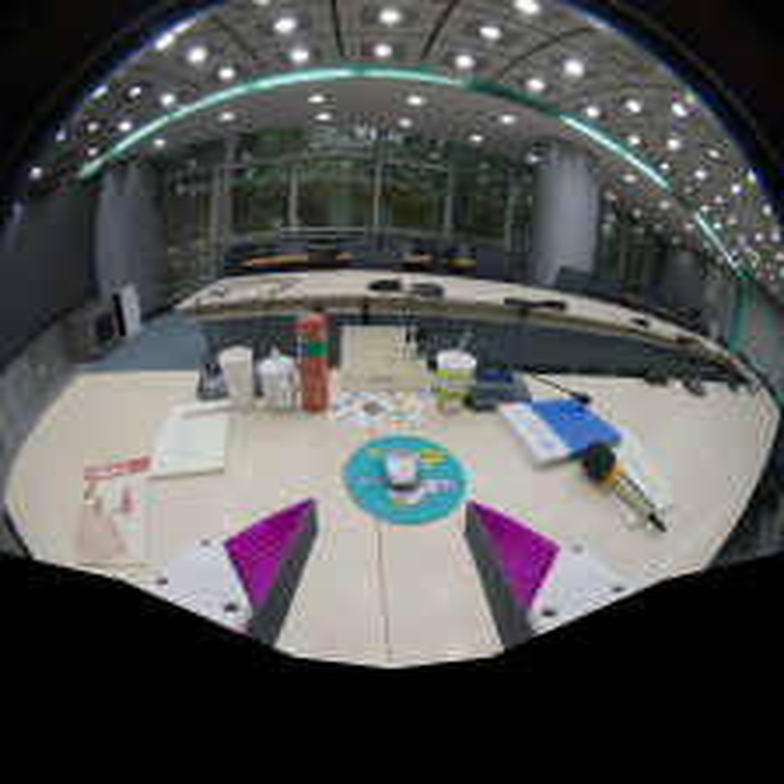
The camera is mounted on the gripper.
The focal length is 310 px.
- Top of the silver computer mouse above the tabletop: 38 mm.
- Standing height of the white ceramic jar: 116 mm.
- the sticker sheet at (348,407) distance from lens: 723 mm.
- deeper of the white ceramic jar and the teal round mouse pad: The white ceramic jar.
